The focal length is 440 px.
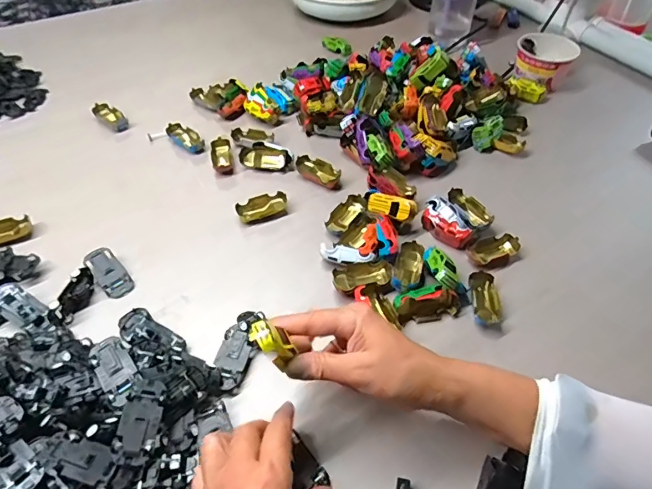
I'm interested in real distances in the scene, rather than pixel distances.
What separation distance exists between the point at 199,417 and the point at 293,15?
2.793 feet

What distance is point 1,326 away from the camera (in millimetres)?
459

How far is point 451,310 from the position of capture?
0.47 metres

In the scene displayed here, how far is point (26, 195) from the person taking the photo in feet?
1.93

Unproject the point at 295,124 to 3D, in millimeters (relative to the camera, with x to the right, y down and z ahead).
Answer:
(-48, -189, 696)

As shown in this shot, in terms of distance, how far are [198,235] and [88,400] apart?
0.727 ft

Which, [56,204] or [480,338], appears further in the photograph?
[56,204]

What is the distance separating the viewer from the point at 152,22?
965 mm

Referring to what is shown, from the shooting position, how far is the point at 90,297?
1.589 ft

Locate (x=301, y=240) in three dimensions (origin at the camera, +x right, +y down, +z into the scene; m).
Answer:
(-0.030, -0.004, 0.538)

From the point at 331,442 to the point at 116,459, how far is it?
0.558ft

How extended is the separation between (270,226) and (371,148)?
0.561 ft

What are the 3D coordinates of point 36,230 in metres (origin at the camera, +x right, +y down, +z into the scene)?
(-0.353, -0.017, 0.549)

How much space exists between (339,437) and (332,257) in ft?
0.64

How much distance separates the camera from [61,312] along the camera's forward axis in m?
0.46

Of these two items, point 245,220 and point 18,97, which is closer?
point 245,220

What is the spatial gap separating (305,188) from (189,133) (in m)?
0.21

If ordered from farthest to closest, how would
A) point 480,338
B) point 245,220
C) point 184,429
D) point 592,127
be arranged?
point 592,127
point 245,220
point 480,338
point 184,429

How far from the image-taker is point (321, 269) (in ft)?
1.66

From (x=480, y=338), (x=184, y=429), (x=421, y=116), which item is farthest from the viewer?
(x=421, y=116)

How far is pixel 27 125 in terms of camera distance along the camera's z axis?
69.2 cm

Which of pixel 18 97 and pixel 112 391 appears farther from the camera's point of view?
pixel 18 97

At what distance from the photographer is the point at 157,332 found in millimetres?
437
